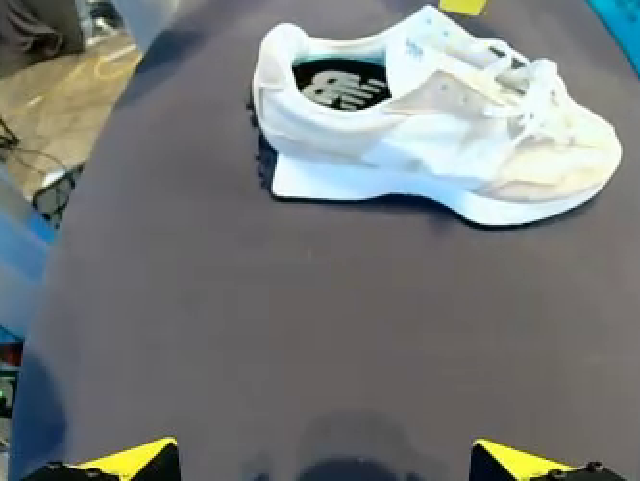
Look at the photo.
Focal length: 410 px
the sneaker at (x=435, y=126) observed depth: 236 millimeters
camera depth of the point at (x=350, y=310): 266 millimeters
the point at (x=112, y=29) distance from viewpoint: 2045 millimeters
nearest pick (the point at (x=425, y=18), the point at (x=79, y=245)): The point at (x=425, y=18)
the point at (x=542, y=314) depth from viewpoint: 250 millimeters
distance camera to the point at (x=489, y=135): 240 millimeters
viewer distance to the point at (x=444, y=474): 208 millimeters
